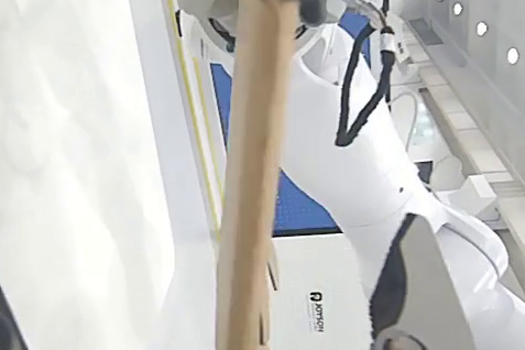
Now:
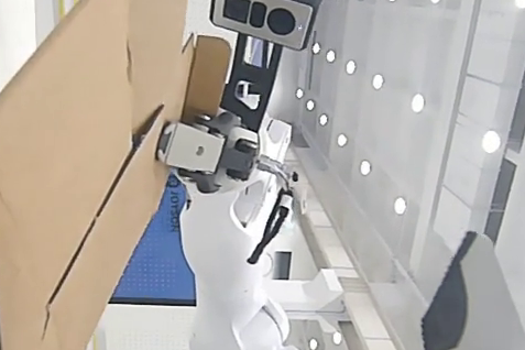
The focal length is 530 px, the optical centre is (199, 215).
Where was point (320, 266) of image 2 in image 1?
[468, 173]
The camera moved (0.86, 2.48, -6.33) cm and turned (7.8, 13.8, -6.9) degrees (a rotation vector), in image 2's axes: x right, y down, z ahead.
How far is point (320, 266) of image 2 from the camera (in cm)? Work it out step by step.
Same point in image 1: (468, 173)
Lens distortion: small
Without the rotation = (468, 173) rotated by (-7.8, -13.8, 6.9) degrees = (322, 269)
Shift in y = 269 - 266 = 3 px, too small to triangulate
Depth ≈ 667.7 cm
